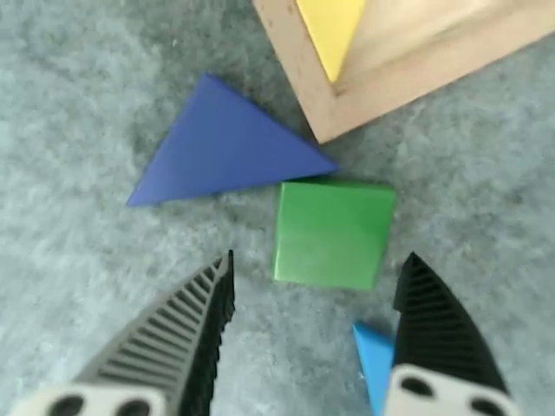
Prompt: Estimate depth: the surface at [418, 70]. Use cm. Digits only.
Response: 11.0

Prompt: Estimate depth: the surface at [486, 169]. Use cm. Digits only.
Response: 12.8

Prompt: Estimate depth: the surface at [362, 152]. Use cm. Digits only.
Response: 12.6

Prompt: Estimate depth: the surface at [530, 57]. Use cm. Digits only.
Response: 11.6

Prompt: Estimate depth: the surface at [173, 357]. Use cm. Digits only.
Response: 8.2

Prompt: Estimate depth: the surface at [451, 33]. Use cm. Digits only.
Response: 11.1

